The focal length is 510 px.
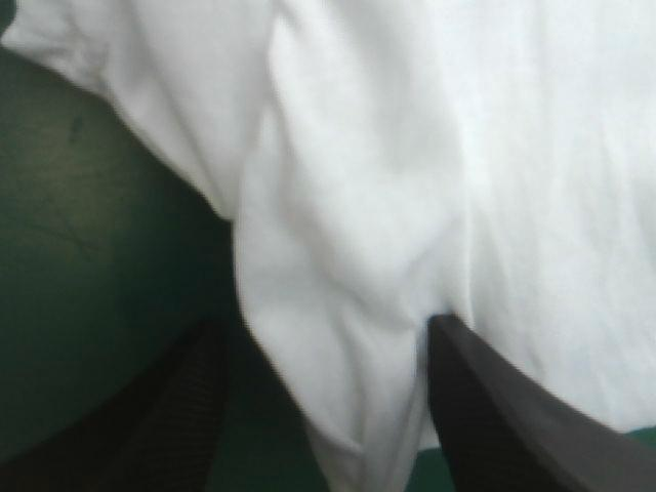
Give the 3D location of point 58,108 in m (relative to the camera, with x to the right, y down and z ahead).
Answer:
(-0.051, -0.022, 0.098)

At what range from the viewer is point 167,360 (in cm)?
9.5

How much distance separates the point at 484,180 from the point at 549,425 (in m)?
0.057

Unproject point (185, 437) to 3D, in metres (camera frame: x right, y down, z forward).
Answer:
(-0.024, 0.038, 0.090)

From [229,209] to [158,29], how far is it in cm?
3.6

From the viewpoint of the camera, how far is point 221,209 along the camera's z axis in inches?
4.07

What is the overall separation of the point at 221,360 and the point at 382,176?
0.175ft

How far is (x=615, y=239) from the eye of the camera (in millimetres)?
121

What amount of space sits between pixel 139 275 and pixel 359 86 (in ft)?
0.200

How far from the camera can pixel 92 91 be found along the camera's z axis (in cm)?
9.7

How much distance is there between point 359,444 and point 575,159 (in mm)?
81

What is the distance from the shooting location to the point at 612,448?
0.220 feet

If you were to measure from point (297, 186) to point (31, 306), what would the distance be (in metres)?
0.063

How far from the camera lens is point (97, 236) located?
0.106 m

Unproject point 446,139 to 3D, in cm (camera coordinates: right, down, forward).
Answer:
(2.6, -1.7, 10.7)

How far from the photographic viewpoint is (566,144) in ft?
0.383

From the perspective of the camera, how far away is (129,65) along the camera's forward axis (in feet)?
0.314

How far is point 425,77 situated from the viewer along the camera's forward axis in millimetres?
103
